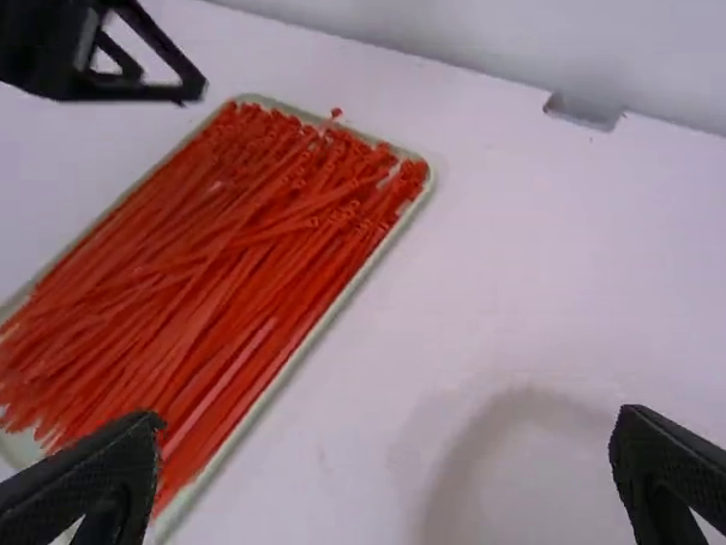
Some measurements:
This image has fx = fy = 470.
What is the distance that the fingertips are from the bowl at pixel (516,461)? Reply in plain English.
The separation between the fingertips and the bowl at pixel (516,461) measures 0.218 meters.
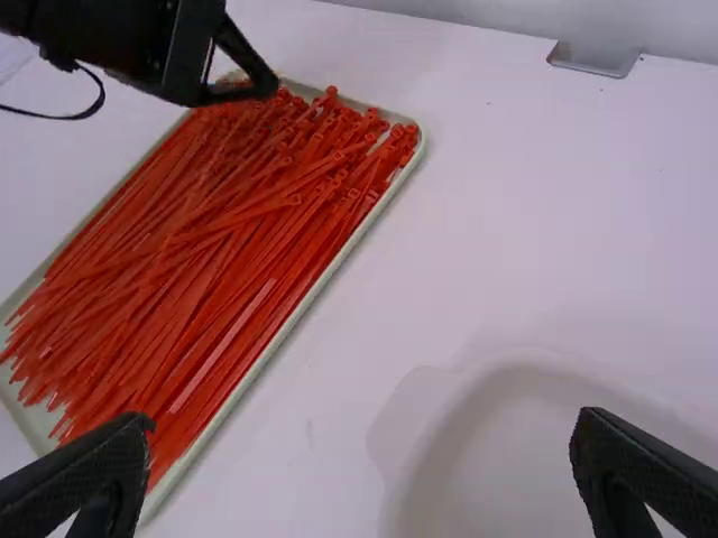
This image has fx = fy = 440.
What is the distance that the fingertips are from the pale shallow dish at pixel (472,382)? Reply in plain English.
The separation between the fingertips and the pale shallow dish at pixel (472,382) measures 0.144 meters.
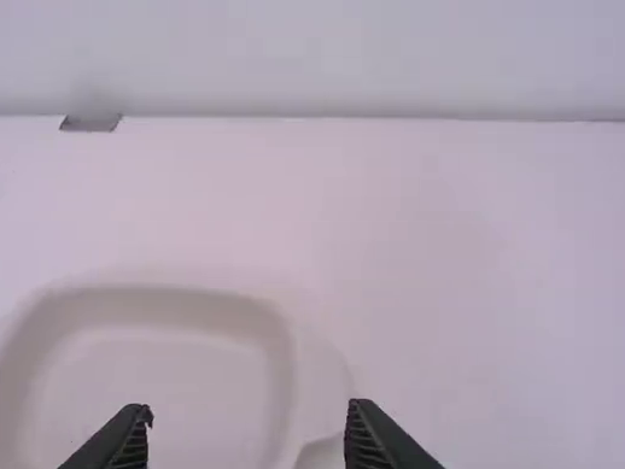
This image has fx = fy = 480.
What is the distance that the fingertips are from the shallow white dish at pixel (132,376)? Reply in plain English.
The separation between the fingertips and the shallow white dish at pixel (132,376) measures 0.238 meters.
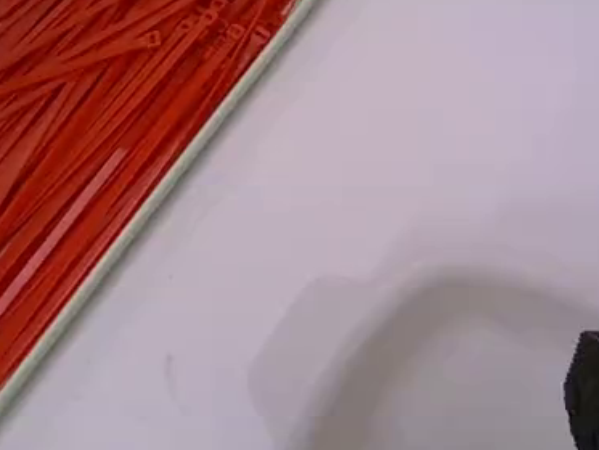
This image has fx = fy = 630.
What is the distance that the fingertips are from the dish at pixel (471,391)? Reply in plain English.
The separation between the fingertips and the dish at pixel (471,391) measures 0.179 meters.
